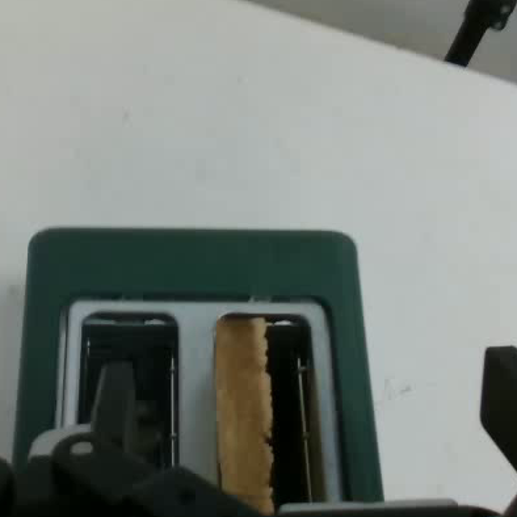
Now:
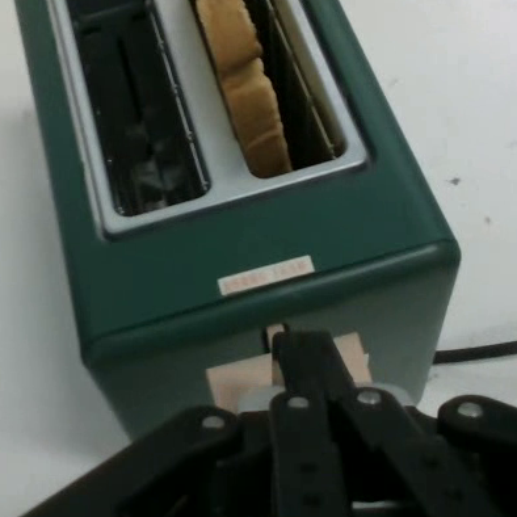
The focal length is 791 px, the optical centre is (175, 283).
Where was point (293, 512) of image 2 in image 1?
on the gripper
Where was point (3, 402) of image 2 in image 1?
out of view
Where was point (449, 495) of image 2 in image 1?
on the gripper
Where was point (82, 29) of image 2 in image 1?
[92, 346]
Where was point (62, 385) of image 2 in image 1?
out of view
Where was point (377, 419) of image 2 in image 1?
on the gripper
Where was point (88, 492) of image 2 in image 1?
on the gripper
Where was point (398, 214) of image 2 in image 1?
out of view
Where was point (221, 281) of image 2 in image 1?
out of view
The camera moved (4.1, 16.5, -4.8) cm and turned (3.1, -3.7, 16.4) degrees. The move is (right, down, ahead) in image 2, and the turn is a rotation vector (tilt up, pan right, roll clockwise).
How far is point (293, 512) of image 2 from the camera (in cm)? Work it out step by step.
In image 1: it moves with the camera, so can't triangulate
Depth by eye: about 10.9 cm
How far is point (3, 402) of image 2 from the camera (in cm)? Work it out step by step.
In image 1: out of view, so can't triangulate
Depth by eye: about 42.7 cm
